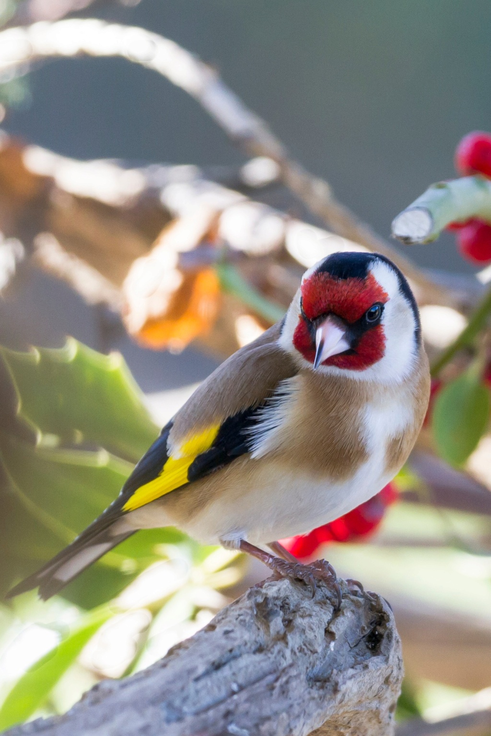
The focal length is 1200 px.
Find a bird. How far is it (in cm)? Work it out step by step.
Location: (281, 427)
Endpoints: (42, 598), (416, 310)
Size in pixels = √((416 - 42)² + (598 - 310)²) = 472 px
Physical size ≈ 11.0 cm
Distance from the camera = focal length × physical size / size in pixels = 1200 × 11.0 / 472 = 28.0 cm
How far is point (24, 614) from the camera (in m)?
0.328
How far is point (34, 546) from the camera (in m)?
0.343
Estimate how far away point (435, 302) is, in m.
0.375
